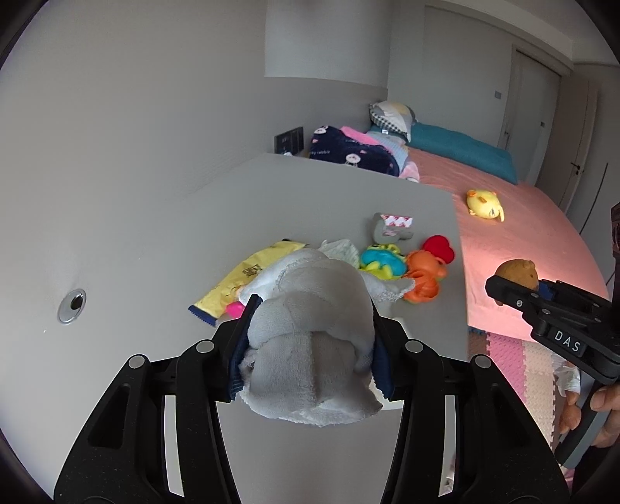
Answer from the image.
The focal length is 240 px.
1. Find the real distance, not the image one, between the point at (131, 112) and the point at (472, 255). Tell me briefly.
Straight line: 1.107 m.
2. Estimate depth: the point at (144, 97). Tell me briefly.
Maybe 0.245 m.
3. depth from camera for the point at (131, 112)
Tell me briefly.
Roughly 0.237 m.
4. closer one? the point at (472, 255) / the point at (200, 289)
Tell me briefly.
The point at (200, 289), I think.
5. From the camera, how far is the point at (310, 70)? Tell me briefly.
Around 0.677 m.
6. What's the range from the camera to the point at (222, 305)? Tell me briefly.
Roughly 0.211 m.
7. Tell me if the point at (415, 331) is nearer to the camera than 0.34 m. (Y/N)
Y
